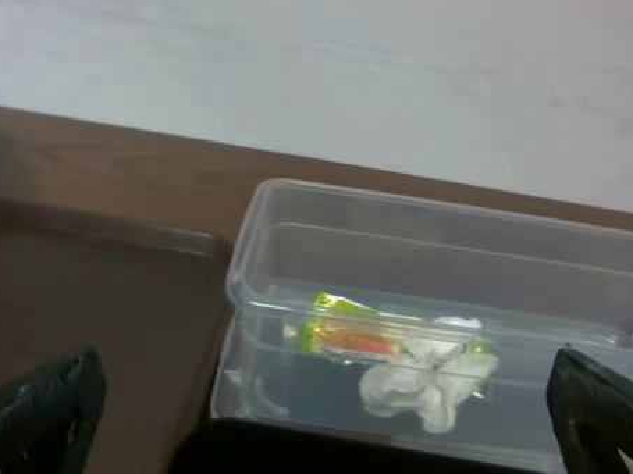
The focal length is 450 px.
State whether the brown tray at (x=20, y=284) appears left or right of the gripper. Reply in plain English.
The lateral correction needed for the brown tray is to the left.
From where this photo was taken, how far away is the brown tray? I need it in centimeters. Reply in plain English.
The brown tray is at a depth of 32.8cm.
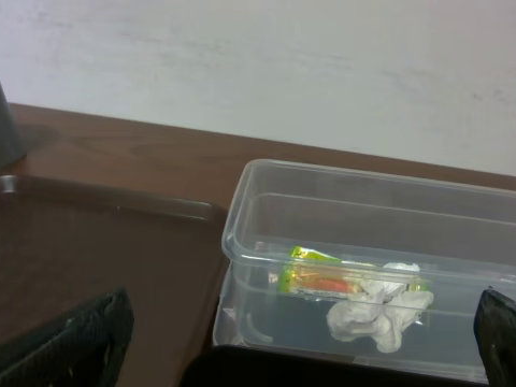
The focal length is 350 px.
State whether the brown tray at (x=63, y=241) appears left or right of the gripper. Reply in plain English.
The lateral correction needed for the brown tray is to the left.
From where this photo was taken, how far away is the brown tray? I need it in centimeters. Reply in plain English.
The brown tray is at a depth of 33.2cm.
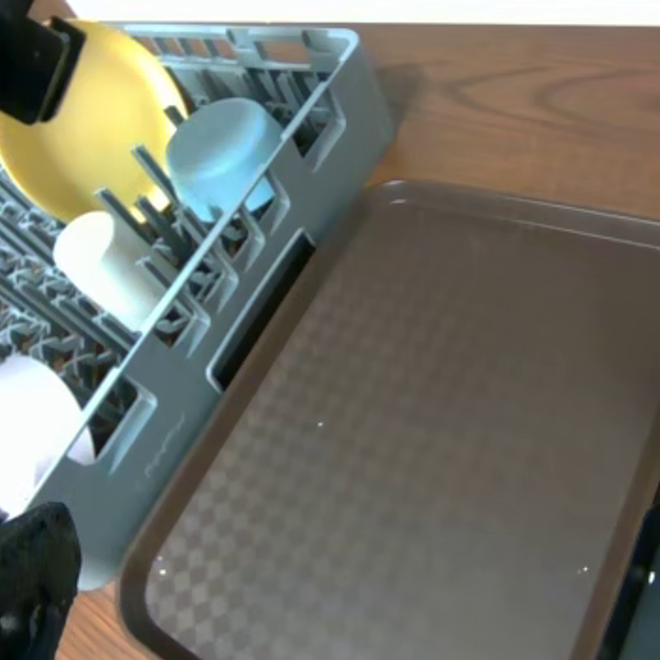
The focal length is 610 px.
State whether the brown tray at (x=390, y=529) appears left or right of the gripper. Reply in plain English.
The lateral correction needed for the brown tray is to the right.
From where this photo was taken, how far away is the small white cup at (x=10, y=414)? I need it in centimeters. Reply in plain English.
The small white cup at (x=10, y=414) is at a depth of 39.7cm.
